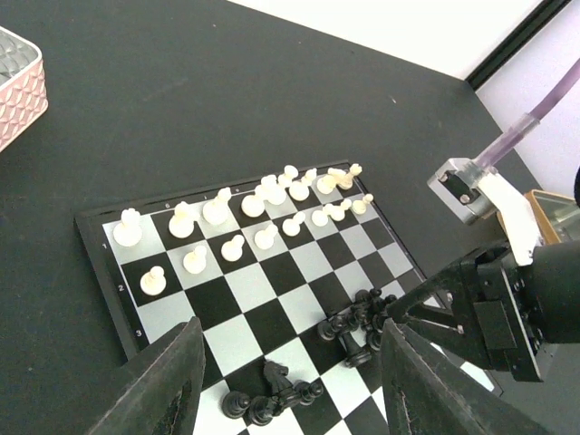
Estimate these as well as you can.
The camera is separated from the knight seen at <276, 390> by 22.7 cm.
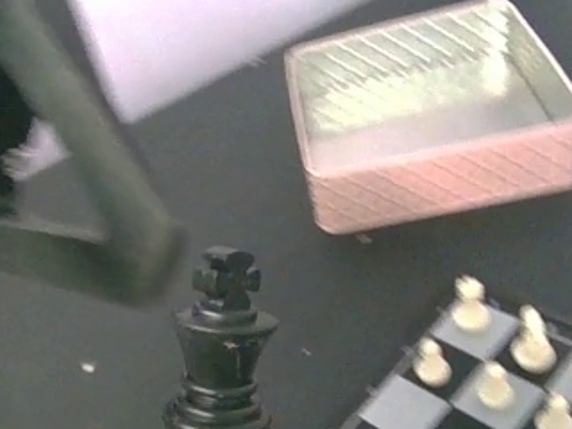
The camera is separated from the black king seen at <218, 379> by 7.9 cm.
